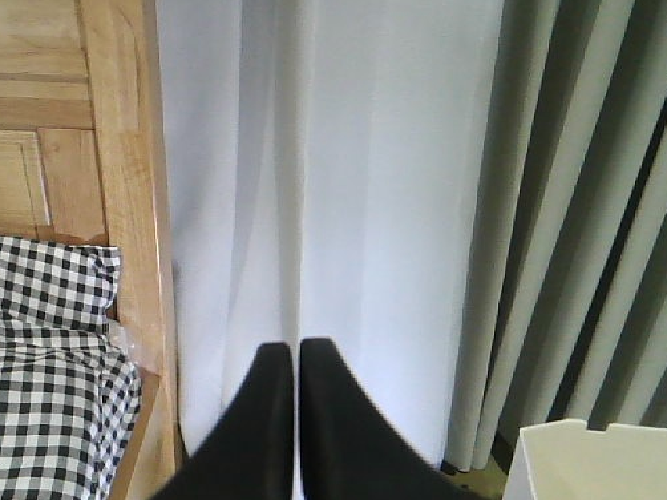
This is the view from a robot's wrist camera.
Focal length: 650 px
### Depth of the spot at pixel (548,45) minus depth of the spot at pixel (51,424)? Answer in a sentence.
From the viewpoint, the spot at pixel (548,45) is farther than the spot at pixel (51,424) by approximately 244 mm.

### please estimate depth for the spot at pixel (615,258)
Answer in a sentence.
The camera sees the spot at pixel (615,258) at a depth of 1050 mm.

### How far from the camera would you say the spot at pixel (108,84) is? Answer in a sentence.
In this image, the depth of the spot at pixel (108,84) is roughly 671 mm.

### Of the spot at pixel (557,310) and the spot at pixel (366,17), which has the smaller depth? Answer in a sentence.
Between the spot at pixel (366,17) and the spot at pixel (557,310), the nearer to the camera turns out to be the spot at pixel (366,17).

